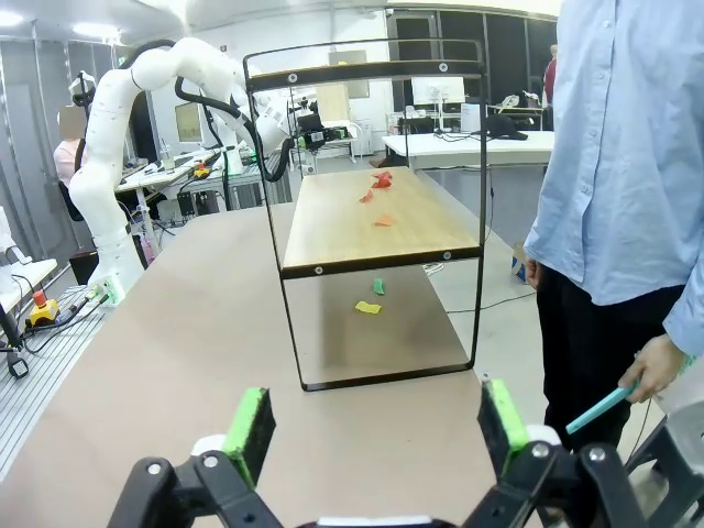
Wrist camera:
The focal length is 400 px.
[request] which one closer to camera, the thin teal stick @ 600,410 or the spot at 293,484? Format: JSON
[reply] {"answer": "spot at 293,484"}
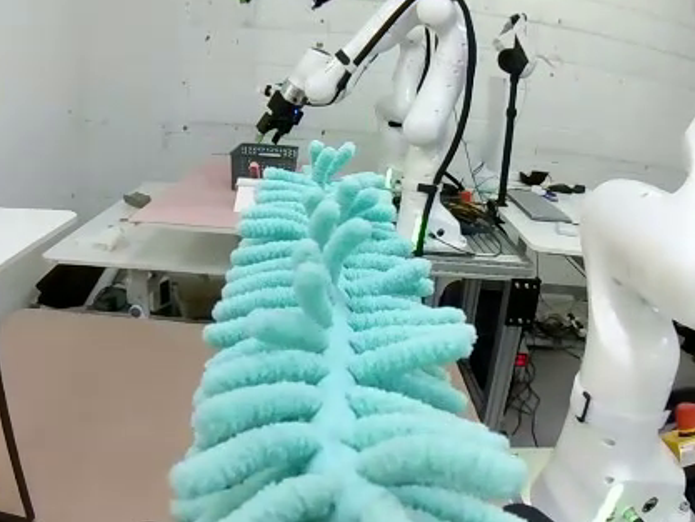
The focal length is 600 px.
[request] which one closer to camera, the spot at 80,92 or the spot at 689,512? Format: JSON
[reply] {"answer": "spot at 689,512"}
